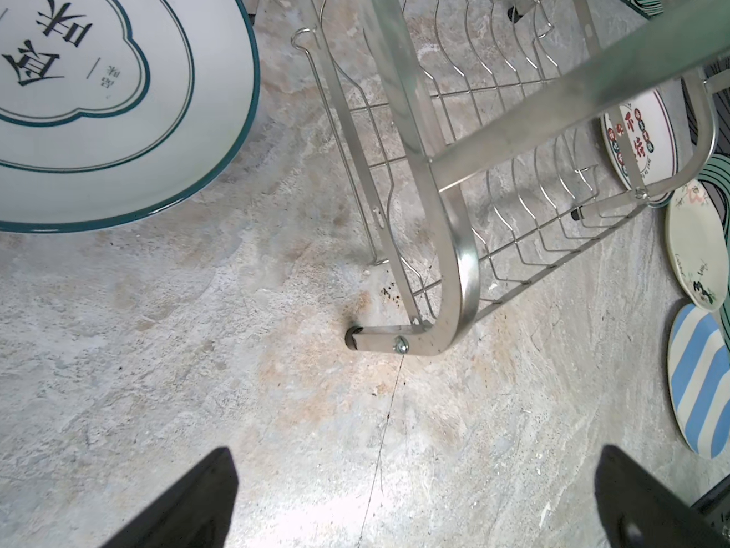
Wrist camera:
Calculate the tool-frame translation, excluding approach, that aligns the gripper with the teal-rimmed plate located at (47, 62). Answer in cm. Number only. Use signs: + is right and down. [-19.5, -8.1]
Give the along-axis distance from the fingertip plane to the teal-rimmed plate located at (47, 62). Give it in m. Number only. 0.161
